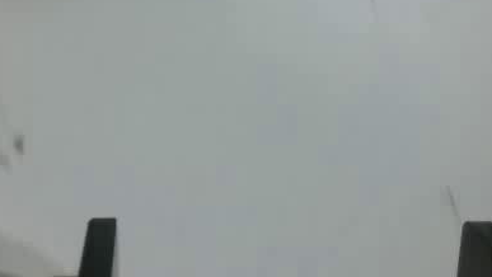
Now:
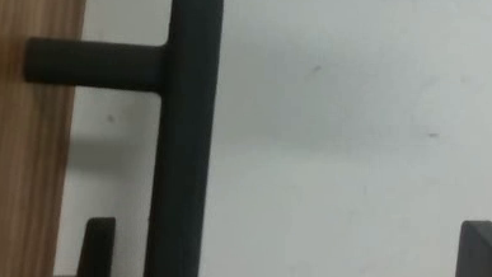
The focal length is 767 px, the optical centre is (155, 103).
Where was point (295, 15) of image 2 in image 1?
out of view
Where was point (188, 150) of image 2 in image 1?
out of view
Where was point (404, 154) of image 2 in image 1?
out of view
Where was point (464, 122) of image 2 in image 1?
out of view
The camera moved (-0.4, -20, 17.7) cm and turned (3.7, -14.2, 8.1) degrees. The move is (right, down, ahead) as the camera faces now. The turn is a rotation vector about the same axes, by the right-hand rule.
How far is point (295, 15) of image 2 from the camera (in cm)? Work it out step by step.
Same point in image 1: out of view, so can't triangulate
Estimated depth ~ 29.3 cm
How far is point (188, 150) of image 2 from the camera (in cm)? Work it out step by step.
Same point in image 1: out of view, so can't triangulate
Estimated depth ~ 21.5 cm
